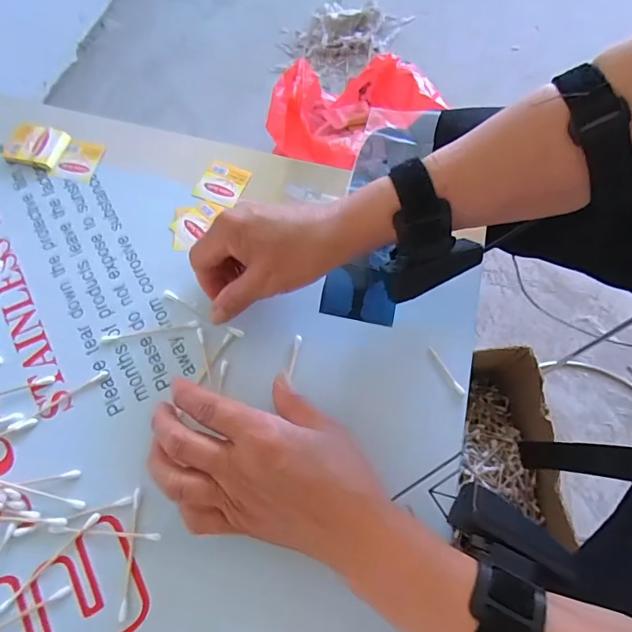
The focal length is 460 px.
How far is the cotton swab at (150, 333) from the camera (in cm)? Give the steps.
Opposite edges: (99, 341), (198, 324)
Real span: about 7.7 cm
Span in the image = sqrt((198 - 99)^2 + (341 - 324)^2) = 100 px
Depth = focal length * real span / span in the image = 460 * 7.7 / 100 = 35.4 cm
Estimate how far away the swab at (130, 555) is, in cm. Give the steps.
Opposite edges: (136, 487), (121, 624)
Real span: about 8.7 cm
Span in the image = sqrt((136 - 121)^2 + (624 - 487)^2) = 138 px
Depth = focal length * real span / span in the image = 460 * 8.7 / 138 = 29.0 cm
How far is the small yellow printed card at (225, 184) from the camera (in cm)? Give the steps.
Opposite edges: (231, 165), (212, 202)
Real span: about 3.8 cm
Span in the image = sqrt((231 - 212)^2 + (202 - 165)^2) = 42 px
Depth = focal length * real span / span in the image = 460 * 3.8 / 42 = 41.6 cm
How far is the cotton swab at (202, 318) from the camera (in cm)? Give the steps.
Opposite edges: (163, 293), (242, 337)
Real span: about 7.1 cm
Span in the image = sqrt((242 - 163)^2 + (337 - 293)^2) = 90 px
Depth = focal length * real span / span in the image = 460 * 7.1 / 90 = 36.3 cm
